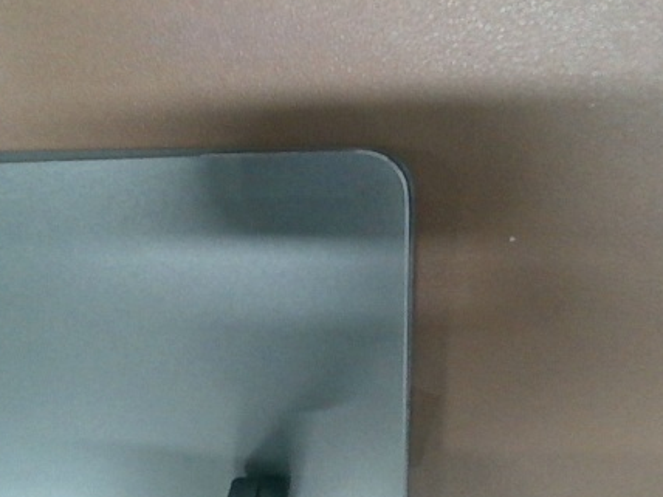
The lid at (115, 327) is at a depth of 15 cm.
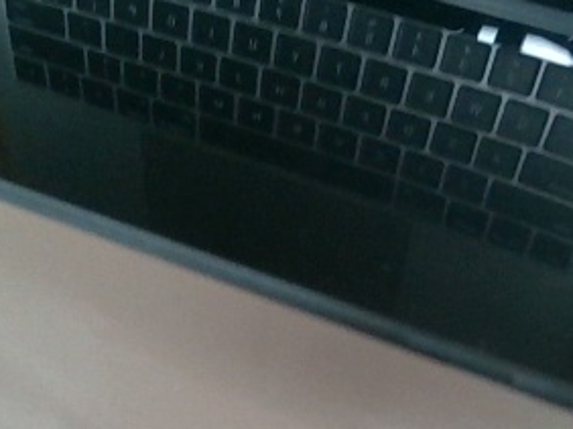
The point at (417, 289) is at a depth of 12 cm.
